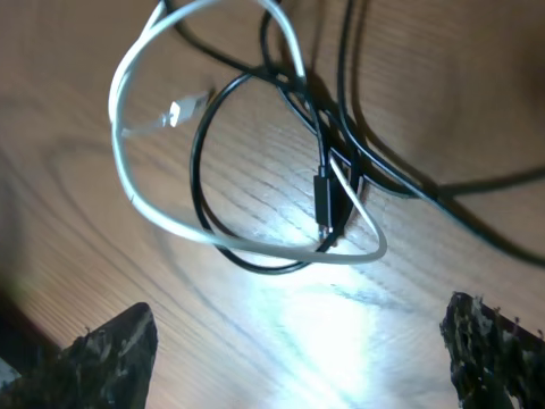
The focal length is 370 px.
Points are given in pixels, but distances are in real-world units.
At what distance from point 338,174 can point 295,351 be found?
116mm

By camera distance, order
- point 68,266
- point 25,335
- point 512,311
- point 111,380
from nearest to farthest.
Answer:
point 111,380
point 512,311
point 68,266
point 25,335

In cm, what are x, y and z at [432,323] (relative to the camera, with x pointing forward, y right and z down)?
(19.6, 8.7, 6.5)

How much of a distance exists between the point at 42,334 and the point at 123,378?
0.315 m

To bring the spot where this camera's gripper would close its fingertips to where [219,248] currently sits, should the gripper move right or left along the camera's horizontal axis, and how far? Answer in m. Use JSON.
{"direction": "left", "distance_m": 0.039}

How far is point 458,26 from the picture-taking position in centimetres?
17.0

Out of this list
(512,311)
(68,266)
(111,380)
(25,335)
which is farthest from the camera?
(25,335)

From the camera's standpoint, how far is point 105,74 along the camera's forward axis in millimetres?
261

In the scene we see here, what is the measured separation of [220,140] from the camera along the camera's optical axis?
23.1 cm

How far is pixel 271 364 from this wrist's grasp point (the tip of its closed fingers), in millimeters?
162

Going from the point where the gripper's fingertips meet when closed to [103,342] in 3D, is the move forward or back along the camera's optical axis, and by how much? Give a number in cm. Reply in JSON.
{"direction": "back", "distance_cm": 2.0}

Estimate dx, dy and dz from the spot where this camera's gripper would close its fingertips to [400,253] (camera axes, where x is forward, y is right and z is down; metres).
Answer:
(0.102, 0.065, -0.008)

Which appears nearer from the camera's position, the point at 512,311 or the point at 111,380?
the point at 111,380

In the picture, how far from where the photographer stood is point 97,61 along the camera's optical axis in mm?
262

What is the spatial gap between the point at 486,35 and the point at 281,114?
0.360 feet

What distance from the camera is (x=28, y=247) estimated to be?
322 mm

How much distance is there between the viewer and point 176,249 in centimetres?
25.8

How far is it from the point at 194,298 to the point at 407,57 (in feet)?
0.655

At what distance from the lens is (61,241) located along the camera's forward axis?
304mm

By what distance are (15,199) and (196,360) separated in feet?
0.678

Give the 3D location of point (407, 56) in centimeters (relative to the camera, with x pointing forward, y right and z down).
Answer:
(18.2, 6.8, -7.5)

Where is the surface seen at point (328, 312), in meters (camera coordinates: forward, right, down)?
(0.219, 0.034, 0.065)

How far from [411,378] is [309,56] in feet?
0.623

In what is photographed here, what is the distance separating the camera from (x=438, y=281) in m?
0.191

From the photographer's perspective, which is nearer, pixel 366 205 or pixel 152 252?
pixel 366 205

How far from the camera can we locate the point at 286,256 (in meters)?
0.220

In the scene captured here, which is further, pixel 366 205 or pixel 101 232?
pixel 101 232
